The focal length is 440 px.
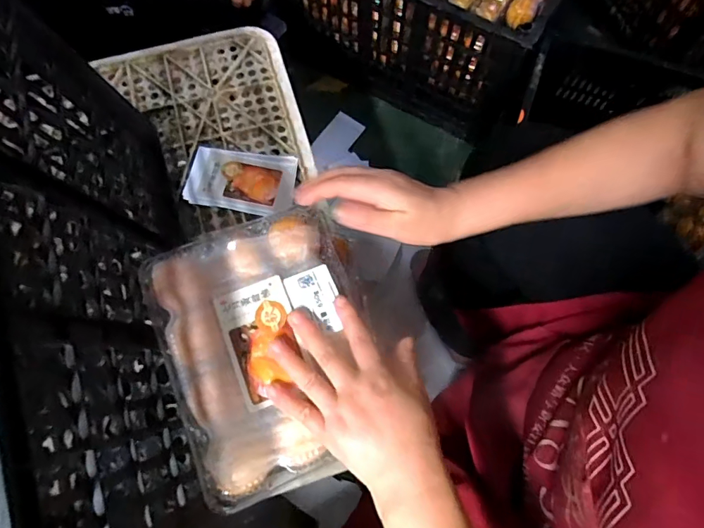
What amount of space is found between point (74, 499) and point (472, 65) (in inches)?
31.22

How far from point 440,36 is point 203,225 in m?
0.52

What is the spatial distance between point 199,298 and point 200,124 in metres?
0.30

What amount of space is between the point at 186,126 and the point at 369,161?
41.0cm

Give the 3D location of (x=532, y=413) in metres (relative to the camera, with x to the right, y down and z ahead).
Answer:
(0.176, 0.145, 0.425)

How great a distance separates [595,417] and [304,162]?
0.44m

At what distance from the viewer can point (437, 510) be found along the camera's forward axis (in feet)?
0.95

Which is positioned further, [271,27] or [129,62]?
[271,27]

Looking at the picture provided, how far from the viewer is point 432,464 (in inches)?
12.22

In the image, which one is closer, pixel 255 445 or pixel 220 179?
pixel 255 445

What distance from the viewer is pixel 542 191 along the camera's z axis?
1.221ft

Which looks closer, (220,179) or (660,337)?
(660,337)

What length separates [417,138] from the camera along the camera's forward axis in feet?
3.08

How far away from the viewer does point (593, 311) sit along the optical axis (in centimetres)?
44.9

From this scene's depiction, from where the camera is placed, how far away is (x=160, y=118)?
0.60 meters

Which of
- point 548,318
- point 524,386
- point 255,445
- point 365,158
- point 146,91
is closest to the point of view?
point 255,445

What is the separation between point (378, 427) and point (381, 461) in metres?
0.02

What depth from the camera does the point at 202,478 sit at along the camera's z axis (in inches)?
14.30

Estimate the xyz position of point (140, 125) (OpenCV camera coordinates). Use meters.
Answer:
(-0.250, -0.164, 0.531)

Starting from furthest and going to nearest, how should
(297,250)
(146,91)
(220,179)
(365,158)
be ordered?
(365,158)
(146,91)
(220,179)
(297,250)

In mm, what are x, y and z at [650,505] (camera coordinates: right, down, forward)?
(150, 121, 217)

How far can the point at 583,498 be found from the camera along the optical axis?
0.29m

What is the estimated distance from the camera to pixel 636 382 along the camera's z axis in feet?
0.83
